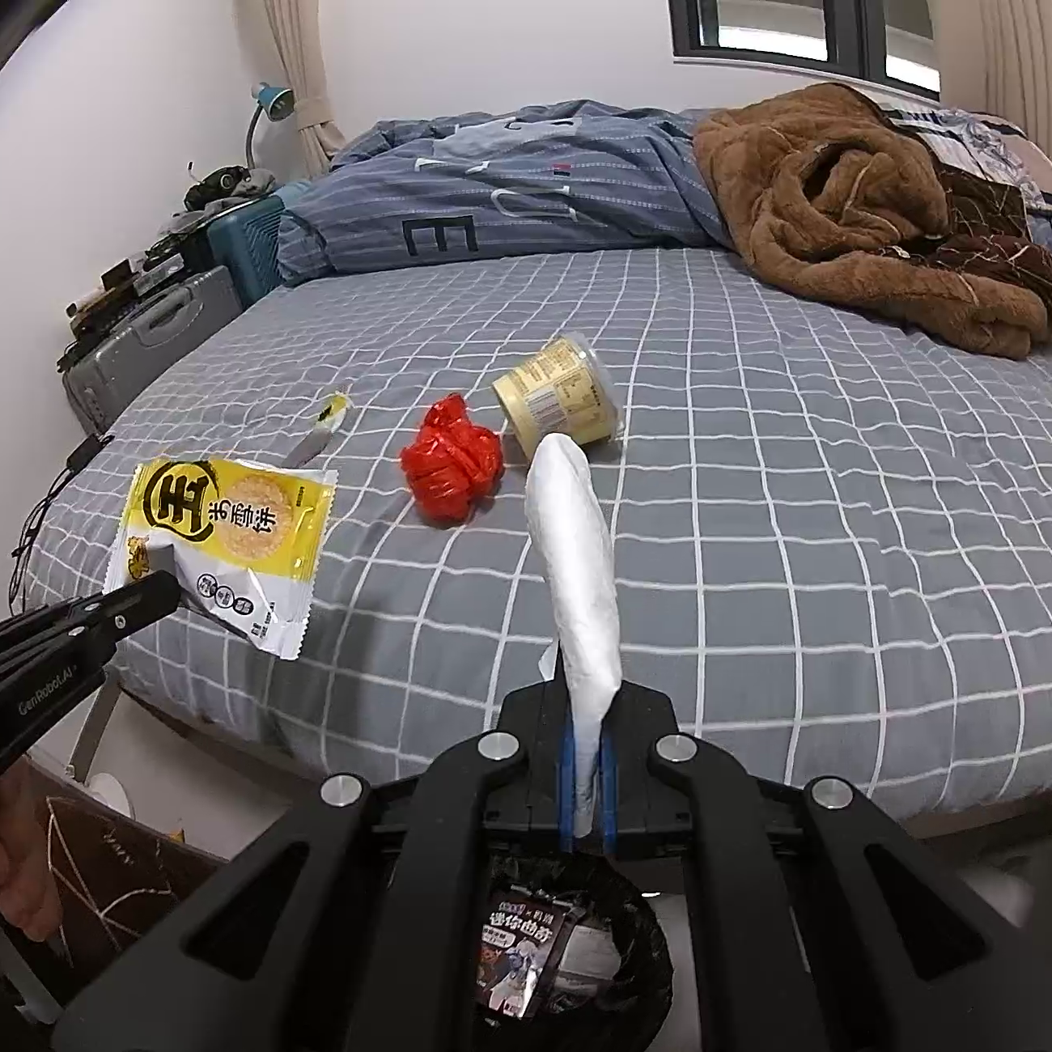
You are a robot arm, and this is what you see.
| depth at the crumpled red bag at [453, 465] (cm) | 30.3 |
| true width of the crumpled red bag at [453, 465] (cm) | 6.8 |
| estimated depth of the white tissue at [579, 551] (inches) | 4.4 |
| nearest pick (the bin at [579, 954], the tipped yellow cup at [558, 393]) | tipped yellow cup |
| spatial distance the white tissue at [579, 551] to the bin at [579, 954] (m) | 0.594 |
